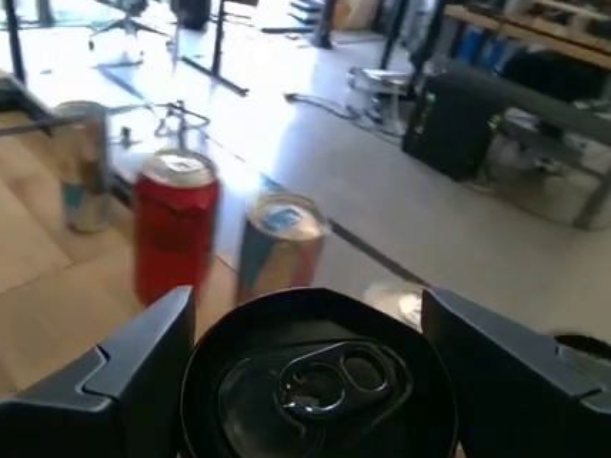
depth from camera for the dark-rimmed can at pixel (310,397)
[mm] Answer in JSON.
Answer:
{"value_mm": 92}
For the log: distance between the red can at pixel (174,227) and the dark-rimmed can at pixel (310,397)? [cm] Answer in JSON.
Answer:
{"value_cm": 24.8}
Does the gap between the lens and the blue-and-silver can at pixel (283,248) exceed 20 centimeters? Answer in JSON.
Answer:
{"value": true}
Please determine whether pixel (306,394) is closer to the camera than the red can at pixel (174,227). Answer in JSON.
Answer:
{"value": true}
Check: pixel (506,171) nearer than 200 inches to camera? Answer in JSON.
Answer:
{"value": true}
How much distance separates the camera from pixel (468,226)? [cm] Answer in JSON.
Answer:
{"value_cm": 243.0}
